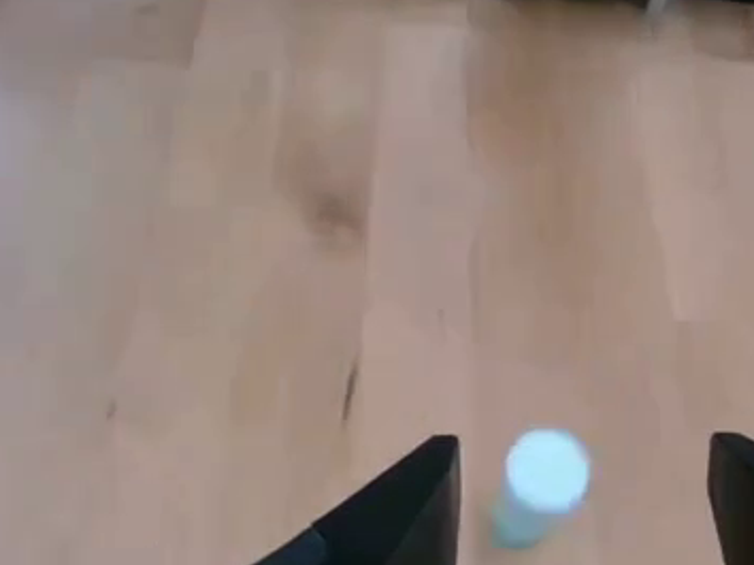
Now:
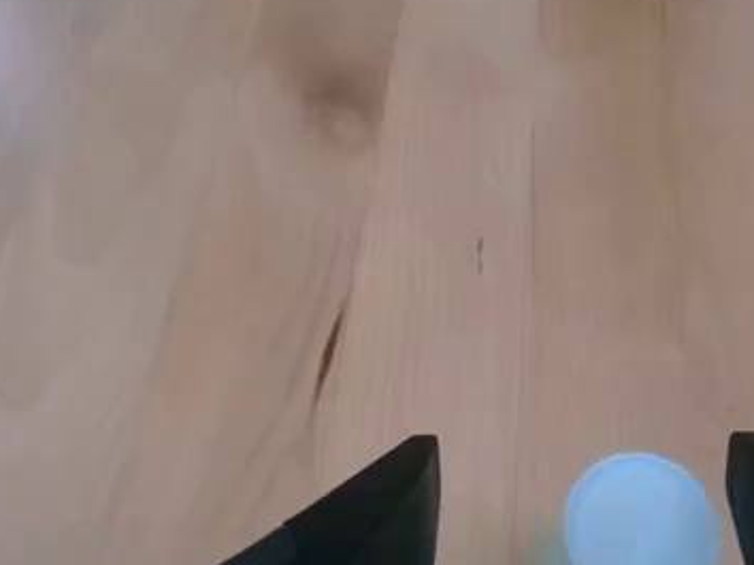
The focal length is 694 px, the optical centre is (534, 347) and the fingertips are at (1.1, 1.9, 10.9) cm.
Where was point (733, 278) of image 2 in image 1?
[609, 322]
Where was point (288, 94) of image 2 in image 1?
[299, 214]
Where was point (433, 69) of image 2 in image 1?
[398, 190]
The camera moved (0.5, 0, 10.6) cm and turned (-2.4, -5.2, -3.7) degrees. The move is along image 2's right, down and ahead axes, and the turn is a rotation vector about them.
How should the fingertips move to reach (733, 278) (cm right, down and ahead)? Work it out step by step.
Same point in image 1: (609, 322)
Lens distortion: small
Corrected for the turn = (609, 322) rotated by (2.4, 5.2, 3.7) degrees = (676, 299)
Shift in x = 676 - 733 = -57 px
Pixels from centre = 676 - 534 = 142 px
Depth = (focal length * move right - pixels from centre * move ahead) / shift = (694 * 0.5 - 142 * 10.6) / (-57) = (347 - 1505.2) / (-57) = -1158.2 / (-57) = 20.3 cm
Right of the camera = (x - centre x) * depth / focal length = (733 - 534) * 20.3 / 694 = 5.8 cm
Down from the camera = (y - centre y) * depth / focal length = (278 - 347) * 20.3 / 694 = -2.0 cm
Offset = (right, down, depth) - fingertips = (5.8, -2.0, 20.3) - (1.1, 1.9, 10.9) = (4.7, -3.9, 9.4) cm
Between the fingers? no
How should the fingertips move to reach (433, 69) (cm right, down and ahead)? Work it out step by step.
Same point in image 1: (398, 190)
Lens distortion: small
Corrected for the turn = (398, 190) rotated by (2.4, 5.2, 3.7) degrees = (473, 155)
Shift in y = 155 - 69 = 86 px
Pixels from centre = 155 - 347 = -192 px
Depth = (focal length * move down - pixels from centre * move ahead) / shift = (694 * 0 - (-192) * 10.6) / 86 = (0 - (-2035.2)) / 86 = 2035.2 / 86 = 23.7 cm
Right of the camera = (x - centre x) * depth / focal length = (433 - 534) * 23.7 / 694 = -3.4 cm
Down from the camera = (y - centre y) * depth / focal length = (69 - 347) * 23.7 / 694 = -9.5 cm
Offset = (right, down, depth) - fingertips = (-3.4, -9.5, 23.7) - (1.1, 1.9, 10.9) = (-4.5, -11.4, 12.8) cm
Between the fingers? no
